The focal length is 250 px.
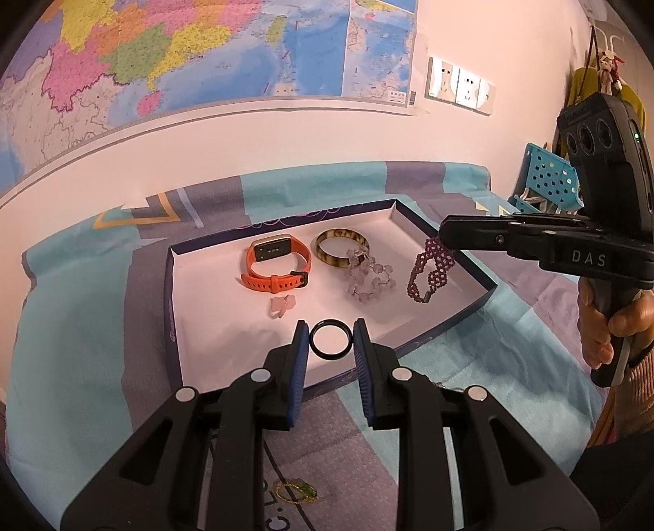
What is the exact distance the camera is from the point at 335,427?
14.7 centimetres

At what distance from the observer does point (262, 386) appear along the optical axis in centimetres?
7.1

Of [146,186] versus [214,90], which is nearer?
[214,90]

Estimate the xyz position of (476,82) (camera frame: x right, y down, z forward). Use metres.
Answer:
(0.330, -0.406, 0.380)

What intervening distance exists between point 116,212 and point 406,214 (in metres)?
0.410

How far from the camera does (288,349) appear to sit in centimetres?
9.6

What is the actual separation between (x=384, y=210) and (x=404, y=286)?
13.0 centimetres

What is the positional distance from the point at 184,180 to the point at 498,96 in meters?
0.732

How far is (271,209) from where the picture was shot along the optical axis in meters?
0.364

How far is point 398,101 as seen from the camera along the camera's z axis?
36.3 cm

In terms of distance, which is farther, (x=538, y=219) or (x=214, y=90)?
(x=214, y=90)

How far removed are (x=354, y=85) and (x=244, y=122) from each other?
0.582 feet

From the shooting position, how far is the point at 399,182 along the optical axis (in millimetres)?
451

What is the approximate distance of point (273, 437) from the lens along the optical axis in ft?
0.451

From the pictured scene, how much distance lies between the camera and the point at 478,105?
1.390 feet

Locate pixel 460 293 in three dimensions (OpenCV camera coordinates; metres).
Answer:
(0.145, 0.033, 0.252)

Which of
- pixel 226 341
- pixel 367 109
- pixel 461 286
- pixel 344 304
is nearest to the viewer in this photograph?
pixel 226 341
